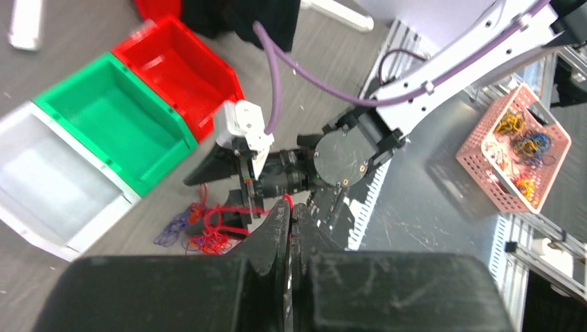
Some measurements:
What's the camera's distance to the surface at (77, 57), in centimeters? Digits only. 49.3
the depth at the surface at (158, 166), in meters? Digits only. 0.456
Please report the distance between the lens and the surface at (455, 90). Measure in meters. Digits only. 0.319
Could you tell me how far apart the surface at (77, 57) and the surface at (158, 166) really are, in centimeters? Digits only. 24.1
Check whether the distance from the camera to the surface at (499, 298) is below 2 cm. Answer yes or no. No
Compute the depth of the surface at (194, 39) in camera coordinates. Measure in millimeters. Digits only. 491
